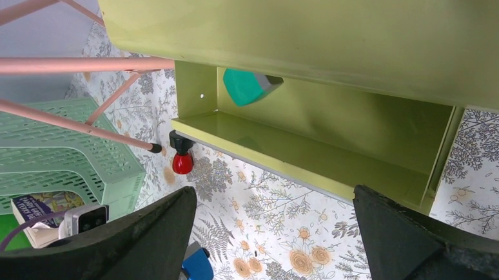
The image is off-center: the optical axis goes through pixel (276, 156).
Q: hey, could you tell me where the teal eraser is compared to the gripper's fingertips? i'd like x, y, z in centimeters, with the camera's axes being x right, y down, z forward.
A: [-2.3, -8.3, 10.8]
